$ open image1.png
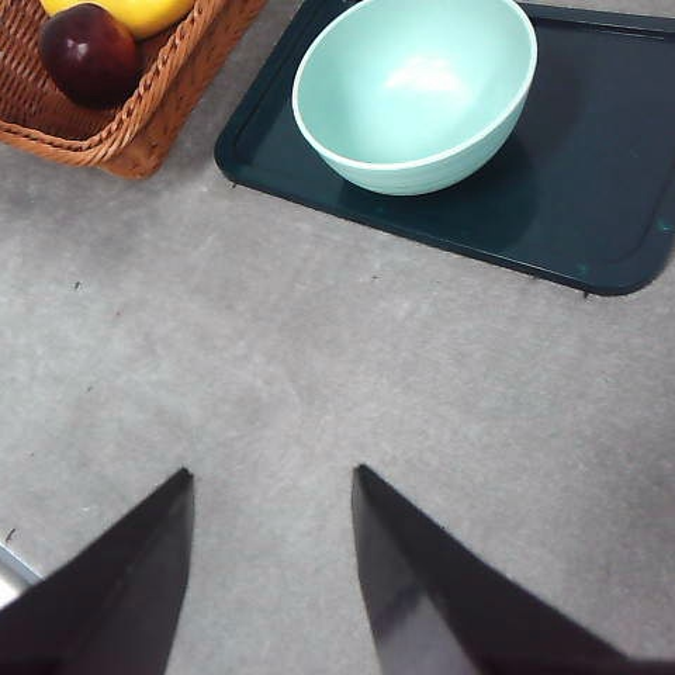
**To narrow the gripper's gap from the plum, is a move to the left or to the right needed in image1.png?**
Left.

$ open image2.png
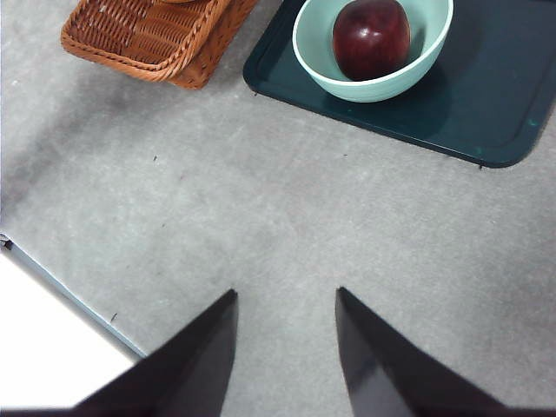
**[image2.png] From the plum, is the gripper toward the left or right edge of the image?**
Left.

